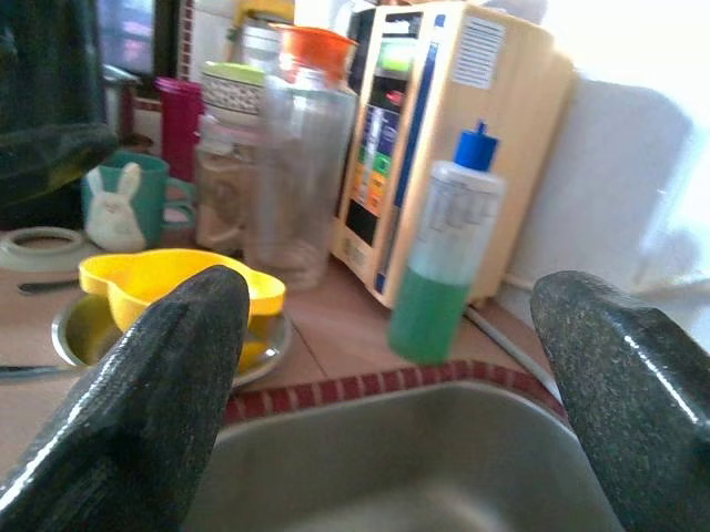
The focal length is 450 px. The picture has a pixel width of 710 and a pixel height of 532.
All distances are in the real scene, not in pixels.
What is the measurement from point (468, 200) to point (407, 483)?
275mm

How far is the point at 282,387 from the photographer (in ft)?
1.095

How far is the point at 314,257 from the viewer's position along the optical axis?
1.525ft

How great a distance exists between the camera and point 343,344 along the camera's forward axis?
0.402m

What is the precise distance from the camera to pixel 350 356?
38.9cm

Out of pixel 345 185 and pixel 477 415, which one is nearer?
pixel 477 415

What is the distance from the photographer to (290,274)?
0.465m

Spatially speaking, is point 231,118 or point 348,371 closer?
point 348,371

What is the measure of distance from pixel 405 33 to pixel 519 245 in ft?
0.864

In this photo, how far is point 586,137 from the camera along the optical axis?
44.9 centimetres

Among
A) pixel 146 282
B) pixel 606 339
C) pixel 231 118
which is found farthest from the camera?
pixel 231 118

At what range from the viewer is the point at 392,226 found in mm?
423

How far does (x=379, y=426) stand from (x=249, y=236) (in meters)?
0.241

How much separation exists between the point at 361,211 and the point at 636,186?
259 millimetres

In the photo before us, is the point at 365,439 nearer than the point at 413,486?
Yes

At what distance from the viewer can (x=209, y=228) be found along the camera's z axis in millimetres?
495

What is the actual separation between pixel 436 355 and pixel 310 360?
11.4 centimetres

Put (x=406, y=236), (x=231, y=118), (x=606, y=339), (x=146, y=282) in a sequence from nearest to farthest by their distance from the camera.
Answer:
(x=606, y=339), (x=146, y=282), (x=406, y=236), (x=231, y=118)

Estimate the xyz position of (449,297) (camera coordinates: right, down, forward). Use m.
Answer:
(0.080, 0.031, 0.372)

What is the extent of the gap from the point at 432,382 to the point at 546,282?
1.029ft

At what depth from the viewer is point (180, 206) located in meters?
0.527

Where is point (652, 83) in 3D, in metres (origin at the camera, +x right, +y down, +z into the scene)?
(0.266, -0.158, 0.396)

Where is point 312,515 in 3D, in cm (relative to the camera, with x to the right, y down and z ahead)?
(-3.6, 21.8, 37.8)
